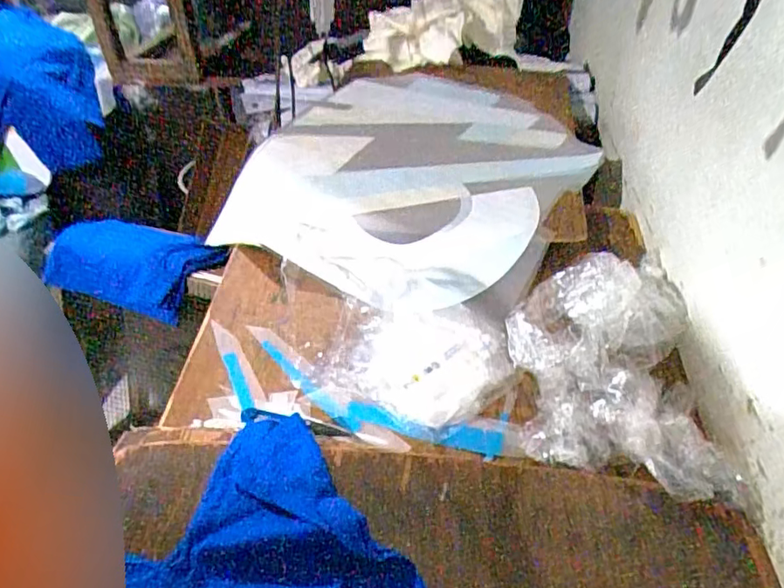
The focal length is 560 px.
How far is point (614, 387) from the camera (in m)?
0.559
